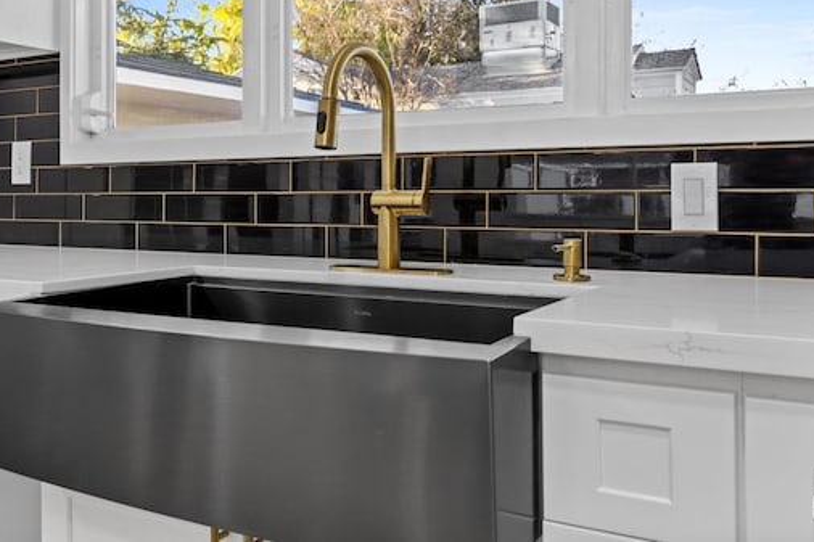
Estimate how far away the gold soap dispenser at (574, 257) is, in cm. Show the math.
Edge pixels: (572, 237), (572, 282)
Real span ≈ 7.5 cm
Span in the image = 282 − 237 = 45 px
Focal length ≈ 780 px
Distance = focal length × real span ÷ span in the image = 780 × 7.5 ÷ 45 = 130.0 cm
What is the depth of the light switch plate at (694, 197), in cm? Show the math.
Edge pixels: (694, 162), (694, 232)
Real span ≈ 12.4 cm
Span in the image = 232 − 162 = 70 px
Distance = focal length × real span ÷ span in the image = 780 × 12.4 ÷ 70 = 138.2 cm
